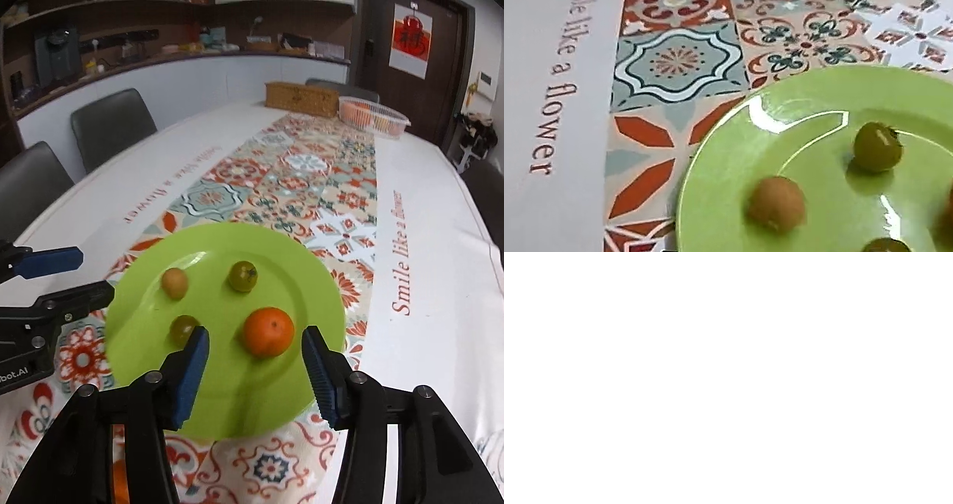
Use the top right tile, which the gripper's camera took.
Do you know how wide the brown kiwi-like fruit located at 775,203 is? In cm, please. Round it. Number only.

3

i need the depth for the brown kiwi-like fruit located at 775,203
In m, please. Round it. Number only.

0.22

